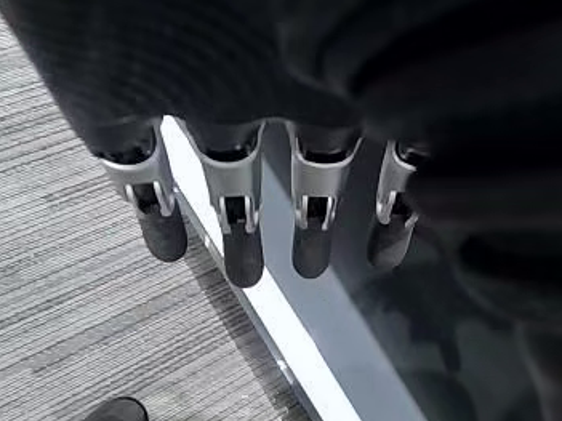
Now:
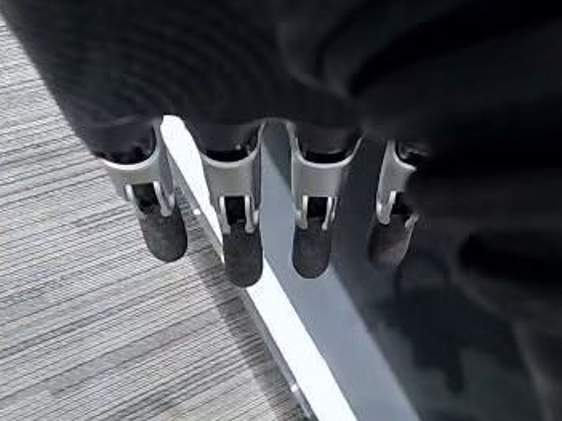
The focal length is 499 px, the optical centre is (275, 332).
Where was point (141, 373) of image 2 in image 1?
[123, 348]
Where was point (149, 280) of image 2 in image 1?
[125, 255]
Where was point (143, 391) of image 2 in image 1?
[125, 366]
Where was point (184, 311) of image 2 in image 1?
[164, 284]
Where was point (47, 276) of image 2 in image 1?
[20, 253]
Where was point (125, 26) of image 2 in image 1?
on the gripper
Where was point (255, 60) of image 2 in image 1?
on the gripper
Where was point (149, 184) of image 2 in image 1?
on the gripper
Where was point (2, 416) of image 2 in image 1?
out of view
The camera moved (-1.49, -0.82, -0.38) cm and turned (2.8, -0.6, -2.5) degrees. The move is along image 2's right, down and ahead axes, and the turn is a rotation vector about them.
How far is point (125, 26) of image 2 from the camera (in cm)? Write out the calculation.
Same point in image 1: it moves with the camera, so can't triangulate
Depth by eye ≈ 6.3 cm
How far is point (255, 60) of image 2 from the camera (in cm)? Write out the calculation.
Same point in image 1: it moves with the camera, so can't triangulate
Depth by eye ≈ 6.7 cm
